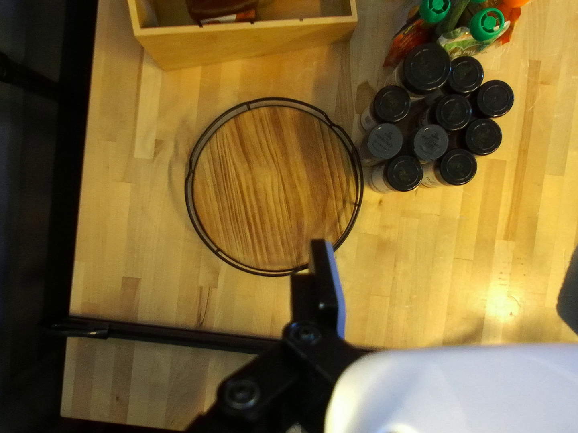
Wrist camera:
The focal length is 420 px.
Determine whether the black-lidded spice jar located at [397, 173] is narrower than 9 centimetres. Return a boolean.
True
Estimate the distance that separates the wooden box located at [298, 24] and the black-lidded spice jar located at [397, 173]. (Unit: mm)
219 millimetres.
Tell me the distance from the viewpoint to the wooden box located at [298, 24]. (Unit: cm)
51.6 centimetres.
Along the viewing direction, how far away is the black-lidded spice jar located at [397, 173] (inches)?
19.7 inches.
